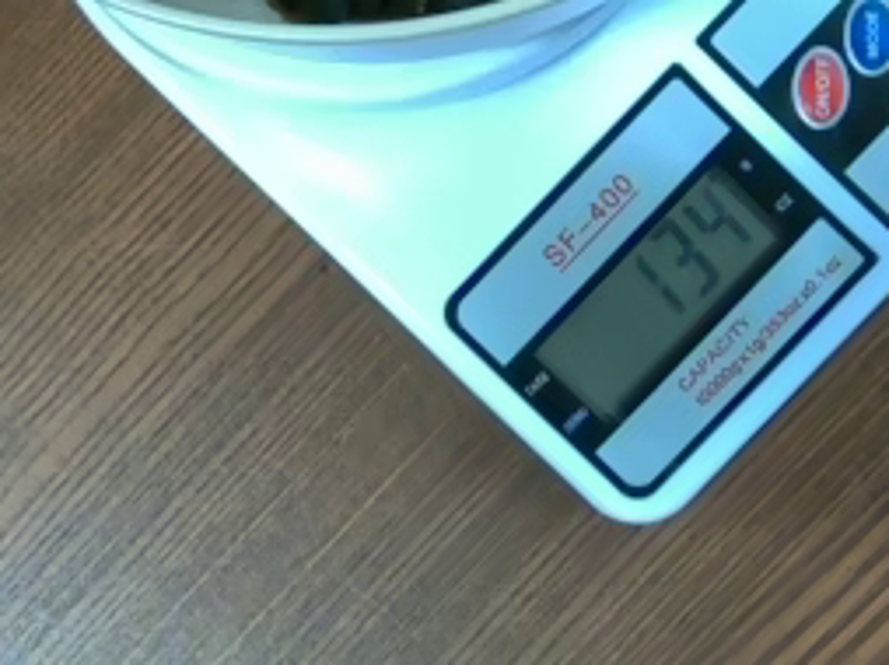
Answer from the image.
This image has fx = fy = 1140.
Operator: Looking at the picture, what's the actual width of the display at pixel (701, 250)?
Robot: 2.2cm
Operator: Distance of the white kitchen scale from the lens?
Robot: 22.3cm
